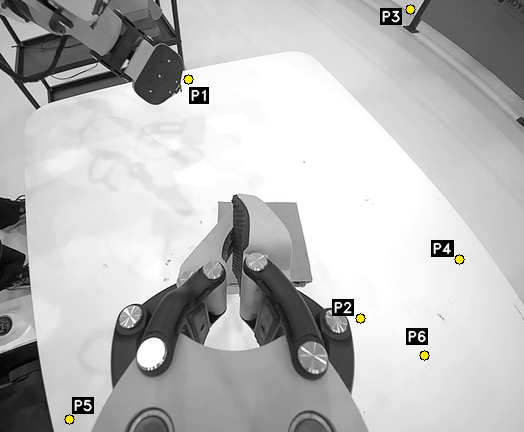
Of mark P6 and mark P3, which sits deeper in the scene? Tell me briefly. My answer is mark P3.
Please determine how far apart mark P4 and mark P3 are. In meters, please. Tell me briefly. My estimate is 2.922 m.
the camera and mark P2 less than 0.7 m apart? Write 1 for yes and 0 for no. 1
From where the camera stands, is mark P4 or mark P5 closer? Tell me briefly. Mark P5.
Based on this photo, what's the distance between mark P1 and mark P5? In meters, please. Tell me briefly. 0.510 m
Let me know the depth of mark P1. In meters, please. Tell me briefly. Mark P1 sits about 0.408 m away.
